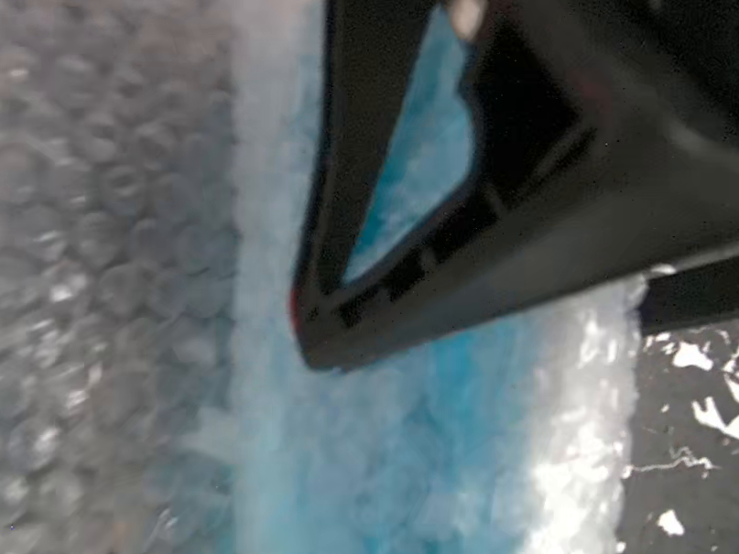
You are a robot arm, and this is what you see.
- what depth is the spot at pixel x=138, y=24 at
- 14.0 cm
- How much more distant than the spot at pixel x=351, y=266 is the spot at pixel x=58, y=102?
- 2.2 cm
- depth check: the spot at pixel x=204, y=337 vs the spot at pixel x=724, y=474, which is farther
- the spot at pixel x=724, y=474
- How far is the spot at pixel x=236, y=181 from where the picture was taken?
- 14.7 cm
